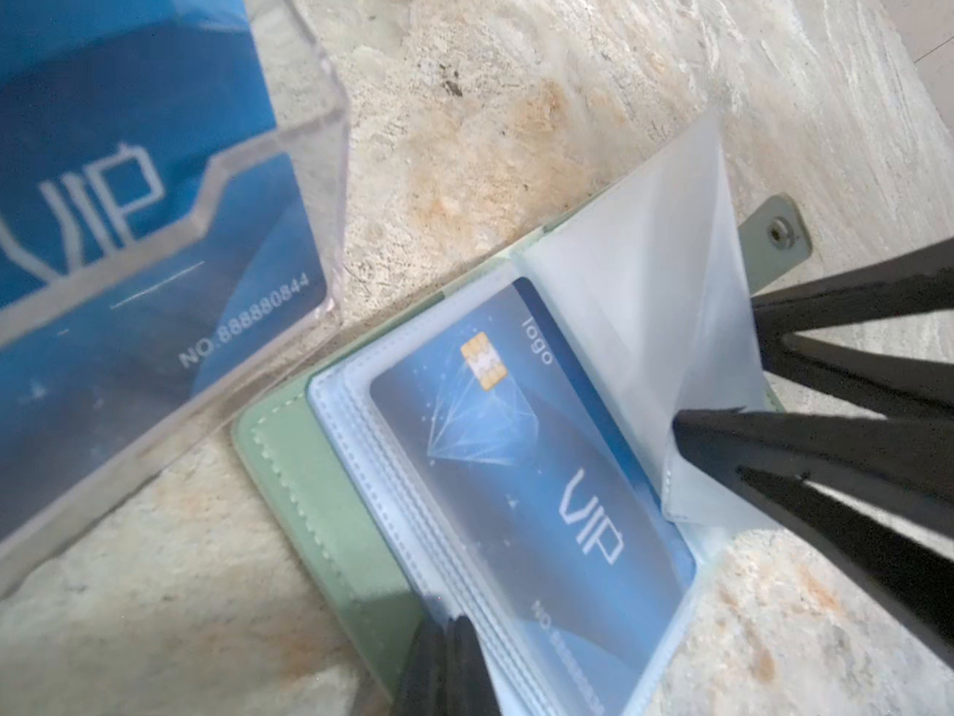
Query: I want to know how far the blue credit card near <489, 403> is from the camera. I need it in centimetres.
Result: Around 11.2 centimetres.
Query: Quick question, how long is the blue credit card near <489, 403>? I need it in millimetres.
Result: Around 87 millimetres.
